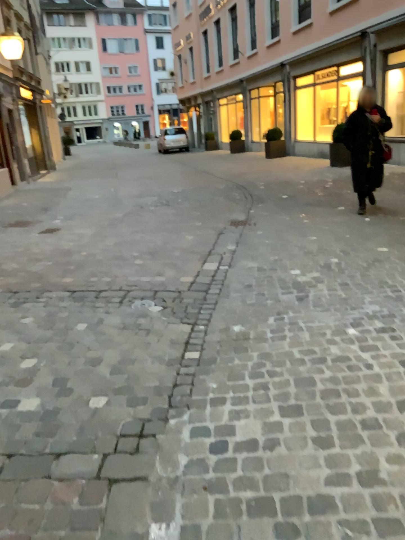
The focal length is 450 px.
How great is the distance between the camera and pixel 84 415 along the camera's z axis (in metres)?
2.13

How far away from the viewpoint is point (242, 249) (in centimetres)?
480

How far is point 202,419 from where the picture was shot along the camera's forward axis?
6.68 feet

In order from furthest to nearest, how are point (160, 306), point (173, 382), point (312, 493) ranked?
point (160, 306), point (173, 382), point (312, 493)

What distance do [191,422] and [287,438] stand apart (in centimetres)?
44

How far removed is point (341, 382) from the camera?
2180 millimetres

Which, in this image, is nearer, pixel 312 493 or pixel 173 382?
pixel 312 493

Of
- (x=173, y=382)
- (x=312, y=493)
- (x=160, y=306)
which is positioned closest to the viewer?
(x=312, y=493)

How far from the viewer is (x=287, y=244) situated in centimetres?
484

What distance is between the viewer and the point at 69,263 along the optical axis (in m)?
4.69

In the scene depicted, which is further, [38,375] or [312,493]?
[38,375]

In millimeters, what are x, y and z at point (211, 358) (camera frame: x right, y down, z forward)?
(54, 549, 2596)

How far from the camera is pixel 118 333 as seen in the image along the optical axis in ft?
9.88

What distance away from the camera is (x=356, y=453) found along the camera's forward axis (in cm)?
171

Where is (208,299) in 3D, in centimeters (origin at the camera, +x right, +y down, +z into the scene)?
(6, 28, 350)

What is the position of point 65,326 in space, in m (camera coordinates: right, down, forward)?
(-0.96, 0.44, 3.15)

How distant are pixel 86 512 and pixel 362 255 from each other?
339cm

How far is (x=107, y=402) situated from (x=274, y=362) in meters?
0.91

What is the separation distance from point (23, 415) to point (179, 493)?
0.94 m

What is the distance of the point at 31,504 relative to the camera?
1626mm

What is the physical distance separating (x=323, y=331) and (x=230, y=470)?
4.12ft

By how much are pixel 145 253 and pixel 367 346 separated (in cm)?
291
